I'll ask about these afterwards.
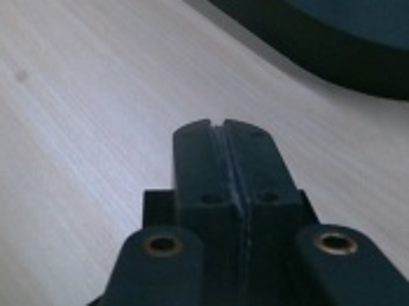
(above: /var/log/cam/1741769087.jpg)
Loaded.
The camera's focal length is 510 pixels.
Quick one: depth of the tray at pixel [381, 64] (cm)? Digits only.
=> 19.3
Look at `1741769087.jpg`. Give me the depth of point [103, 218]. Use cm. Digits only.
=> 18.3
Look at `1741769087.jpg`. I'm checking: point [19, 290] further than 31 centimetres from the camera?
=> no
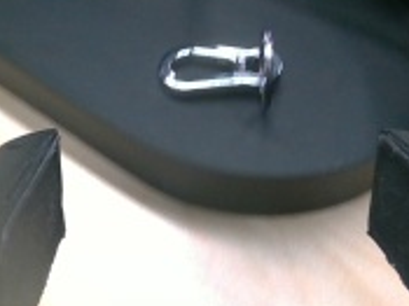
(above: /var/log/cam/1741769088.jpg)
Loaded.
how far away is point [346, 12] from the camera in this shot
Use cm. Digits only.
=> 22.9
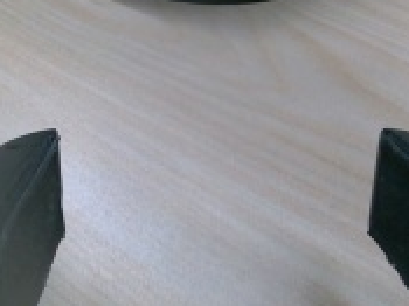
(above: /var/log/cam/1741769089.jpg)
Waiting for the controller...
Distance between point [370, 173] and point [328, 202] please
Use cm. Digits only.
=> 1.6
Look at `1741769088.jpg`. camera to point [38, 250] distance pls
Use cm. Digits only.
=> 8.4
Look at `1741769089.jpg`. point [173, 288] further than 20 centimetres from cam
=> no
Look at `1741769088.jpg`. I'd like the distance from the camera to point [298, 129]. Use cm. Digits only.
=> 19.6
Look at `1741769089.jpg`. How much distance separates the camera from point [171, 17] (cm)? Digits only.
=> 17.7
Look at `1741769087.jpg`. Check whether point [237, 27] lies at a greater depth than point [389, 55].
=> yes
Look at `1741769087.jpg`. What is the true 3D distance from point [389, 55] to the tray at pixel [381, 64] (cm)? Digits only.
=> 0.6
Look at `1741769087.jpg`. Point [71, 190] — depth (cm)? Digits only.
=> 18.8
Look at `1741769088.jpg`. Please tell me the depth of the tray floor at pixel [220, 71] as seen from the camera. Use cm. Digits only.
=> 20.9
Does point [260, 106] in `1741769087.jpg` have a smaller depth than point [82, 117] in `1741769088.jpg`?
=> no
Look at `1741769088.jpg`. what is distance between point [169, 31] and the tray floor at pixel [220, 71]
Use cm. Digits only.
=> 3.3
